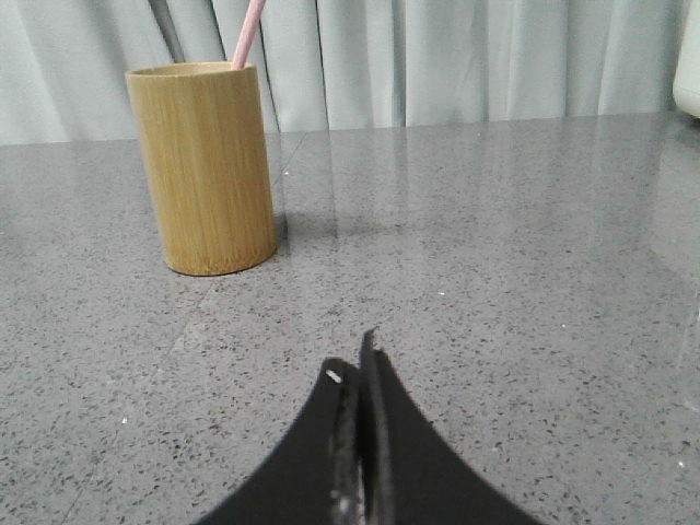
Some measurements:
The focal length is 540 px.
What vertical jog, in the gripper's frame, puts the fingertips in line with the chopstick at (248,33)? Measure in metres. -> The up/down move of the end effector in its own frame that lines it up with the chopstick at (248,33) is 0.078 metres up.
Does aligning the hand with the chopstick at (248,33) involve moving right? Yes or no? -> No.
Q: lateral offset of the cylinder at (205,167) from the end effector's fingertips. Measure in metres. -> Roughly 0.092 metres to the left for the cylinder at (205,167).
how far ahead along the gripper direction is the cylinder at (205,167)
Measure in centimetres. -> Around 23.2 centimetres to go.
